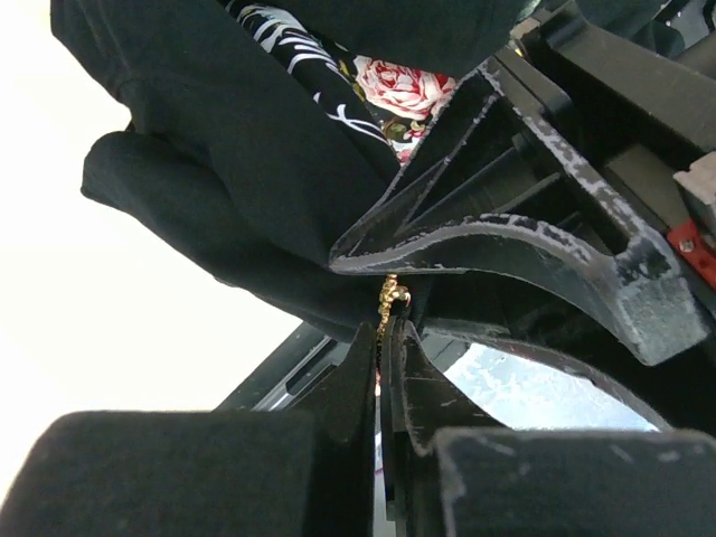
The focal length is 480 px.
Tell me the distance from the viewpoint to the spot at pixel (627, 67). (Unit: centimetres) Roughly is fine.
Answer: about 9 cm
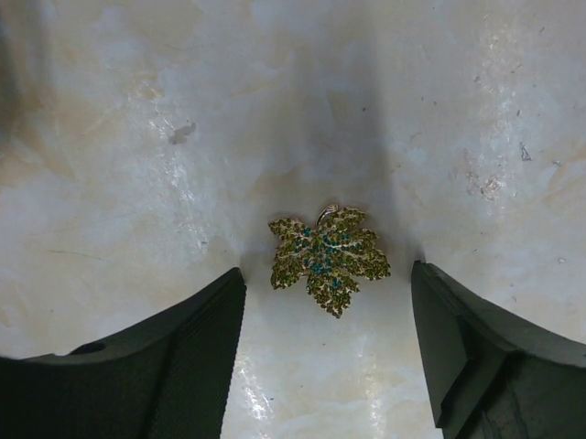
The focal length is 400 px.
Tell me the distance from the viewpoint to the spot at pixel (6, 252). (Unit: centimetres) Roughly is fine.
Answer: about 16 cm
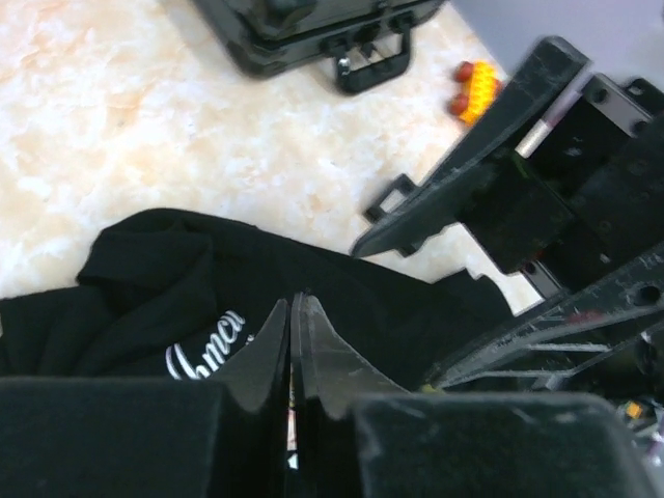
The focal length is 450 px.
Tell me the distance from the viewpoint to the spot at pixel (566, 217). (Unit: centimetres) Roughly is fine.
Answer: about 20 cm
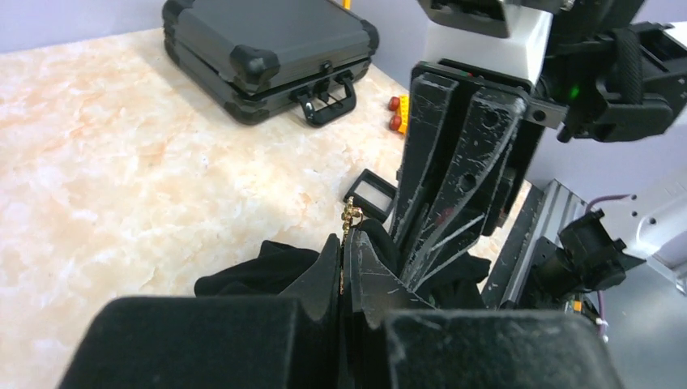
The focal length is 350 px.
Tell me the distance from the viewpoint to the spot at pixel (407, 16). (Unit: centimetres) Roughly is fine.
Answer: about 80 cm
